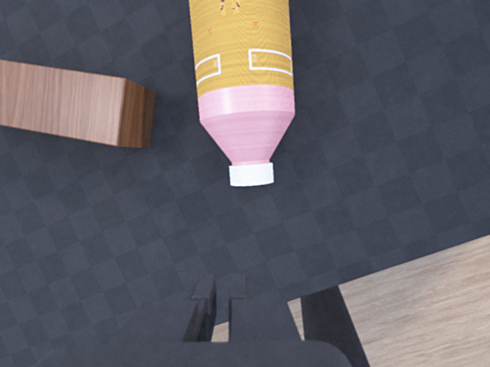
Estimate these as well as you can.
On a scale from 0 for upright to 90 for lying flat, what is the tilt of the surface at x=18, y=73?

about 90 deg

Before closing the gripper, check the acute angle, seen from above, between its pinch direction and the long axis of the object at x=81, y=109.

about 10 deg

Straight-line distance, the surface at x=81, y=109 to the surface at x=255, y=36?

about 129 mm

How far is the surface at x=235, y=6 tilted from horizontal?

about 4 deg

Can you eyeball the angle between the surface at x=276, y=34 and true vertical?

about 44 deg

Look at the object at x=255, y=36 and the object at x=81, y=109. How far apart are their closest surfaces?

about 46 mm

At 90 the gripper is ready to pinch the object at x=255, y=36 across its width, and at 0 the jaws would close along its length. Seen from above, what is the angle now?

about 86 deg

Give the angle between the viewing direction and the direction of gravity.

about 10 deg

